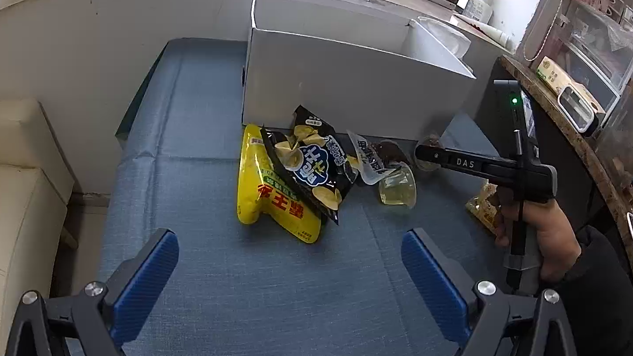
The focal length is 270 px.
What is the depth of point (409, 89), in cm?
29.1
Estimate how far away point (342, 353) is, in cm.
16.2
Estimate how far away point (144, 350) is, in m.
0.134
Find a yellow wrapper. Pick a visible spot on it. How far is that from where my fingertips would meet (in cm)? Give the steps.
Where the fingertips would meet: at (291, 222), depth ≈ 13.1 cm
Yellow wrapper: at (264, 192), depth ≈ 21.9 cm
Ahead = object depth − fingertip depth = 21.9 − 13.1 = 8.8 cm
Right of the fingertips ≈ -2.3 cm
Down from the fingertips ≈ -0.2 cm
Total distance = √(ahead² + right² + down²) = √(8.8² + (-2.3)² + (-0.2)²) = 9.1 cm
